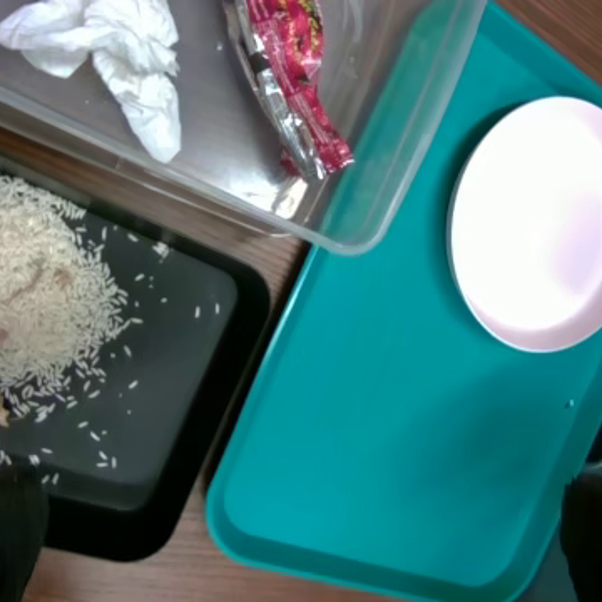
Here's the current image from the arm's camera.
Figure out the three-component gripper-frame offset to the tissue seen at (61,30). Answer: 11.5 cm left, 7.5 cm up, 21.2 cm forward
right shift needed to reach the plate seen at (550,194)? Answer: yes
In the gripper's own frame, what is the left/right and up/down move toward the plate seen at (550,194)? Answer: 18.6 cm right, 3.6 cm down
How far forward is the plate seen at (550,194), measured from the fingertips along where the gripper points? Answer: 33.7 cm
